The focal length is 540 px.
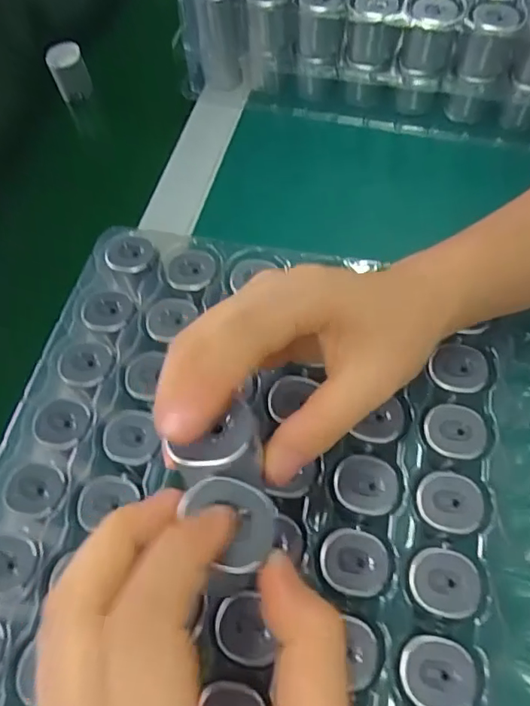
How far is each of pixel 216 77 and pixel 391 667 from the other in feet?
1.449

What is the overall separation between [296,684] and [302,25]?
40.6cm

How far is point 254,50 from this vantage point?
16.62 inches

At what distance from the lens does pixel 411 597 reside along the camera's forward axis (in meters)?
0.233

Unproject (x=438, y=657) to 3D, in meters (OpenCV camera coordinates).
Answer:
(0.072, 0.126, 0.222)

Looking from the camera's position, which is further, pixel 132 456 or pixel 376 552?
pixel 132 456

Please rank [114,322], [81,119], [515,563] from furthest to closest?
[81,119]
[114,322]
[515,563]

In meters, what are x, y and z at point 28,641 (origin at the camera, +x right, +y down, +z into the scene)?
(-0.103, 0.126, 0.234)

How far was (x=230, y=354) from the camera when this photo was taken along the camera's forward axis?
170 millimetres

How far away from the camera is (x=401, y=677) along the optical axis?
22.2cm

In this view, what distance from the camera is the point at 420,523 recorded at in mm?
246

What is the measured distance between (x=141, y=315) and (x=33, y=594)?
14.9 centimetres

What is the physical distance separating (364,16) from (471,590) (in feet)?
1.161

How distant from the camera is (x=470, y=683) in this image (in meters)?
0.217

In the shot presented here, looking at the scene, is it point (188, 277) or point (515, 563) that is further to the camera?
point (188, 277)

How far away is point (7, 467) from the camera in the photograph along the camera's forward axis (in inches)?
10.65

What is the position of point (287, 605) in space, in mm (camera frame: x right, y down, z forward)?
(6, 71, 150)

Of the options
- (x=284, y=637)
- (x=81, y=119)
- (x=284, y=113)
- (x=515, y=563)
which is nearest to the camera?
(x=284, y=637)

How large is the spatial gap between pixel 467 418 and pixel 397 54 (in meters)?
0.293

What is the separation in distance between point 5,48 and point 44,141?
277mm

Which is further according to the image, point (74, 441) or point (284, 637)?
point (74, 441)

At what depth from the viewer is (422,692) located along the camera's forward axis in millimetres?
218

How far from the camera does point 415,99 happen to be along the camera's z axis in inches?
16.01
